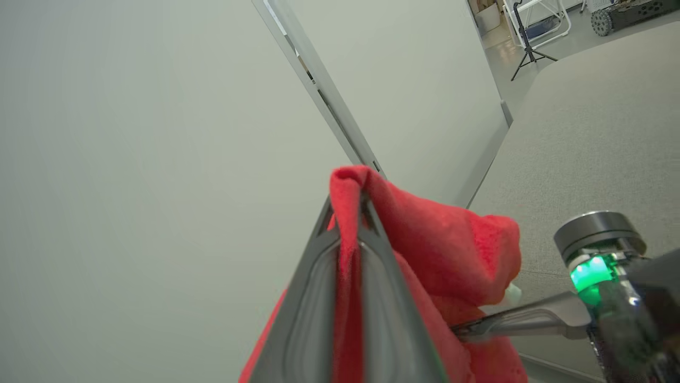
**When you look at this photo, can you tell me which of the two, the spot at pixel 419,14 or the spot at pixel 247,136, is positioned farther away from the camera that took it?**
spot at pixel 419,14

**Tell me the distance from the camera to the pale wall panel near 133,160. Report lengths in centimetres.**
41.3

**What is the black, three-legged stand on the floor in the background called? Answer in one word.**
Tripod

**the depth at the spot at pixel 476,186 (centimetres)?**
107.9

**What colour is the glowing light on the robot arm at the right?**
Green

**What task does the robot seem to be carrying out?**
Handling a cloth

**Work out how far the spot at pixel 419,14 is from the pale wall panel near 133,160. Report lengths in centimetres.**
95.4

